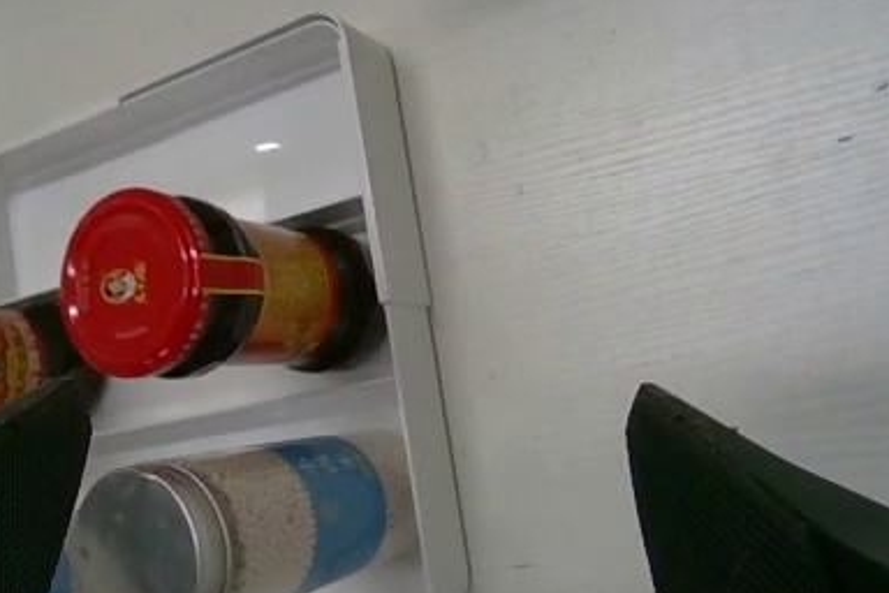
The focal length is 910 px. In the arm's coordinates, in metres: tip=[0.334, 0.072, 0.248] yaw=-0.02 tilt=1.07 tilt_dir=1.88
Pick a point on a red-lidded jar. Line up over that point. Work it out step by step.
Red-lidded jar: at (174, 288)
Where the gripper would land: (685, 395)
Offset right in the picture ≈ -0.132 m
Offset up in the picture ≈ 0.033 m
Picture right, in the arm's axes = (cos(yaw), sin(yaw)) = (cos(-0.02), sin(-0.02)) = (1.000, -0.020)
Picture up, in the arm's axes = (-sin(yaw), cos(yaw)) = (0.020, 1.000)
Move = offset right × picture right + offset up × picture up = -0.132 × (1.000, -0.020) + 0.033 × (0.020, 1.000) = (-0.131, 0.036) m
New position = tip + move = (0.334, 0.072) + (-0.131, 0.036) = (0.203, 0.108) m
Length of the move = √((-0.131)² + 0.036²) = 0.136 m
Lined up to begin with (within 0.02 m)? 0.136 ≥ 0.02, so no
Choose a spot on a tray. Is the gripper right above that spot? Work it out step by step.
Tray: at (283, 130)
Where the gripper would land: (685, 395)
Offset right in the picture ≈ -0.188 m
Offset up in the picture ≈ 0.126 m
Picture right, in the arm's axes = (cos(yaw), sin(yaw)) = (cos(-0.02), sin(-0.02)) = (1.000, -0.020)
Picture up, in the arm's axes = (-sin(yaw), cos(yaw)) = (0.020, 1.000)
Move = offset right × picture right + offset up × picture up = -0.188 × (1.000, -0.020) + 0.126 × (0.020, 1.000) = (-0.185, 0.130) m
New position = tip + move = (0.334, 0.072) + (-0.185, 0.130) = (0.149, 0.202) m
Length of the move = √((-0.185)² + 0.130²) = 0.226 m
Lined up (within 0.02 m)? 0.226 ≥ 0.02, so no
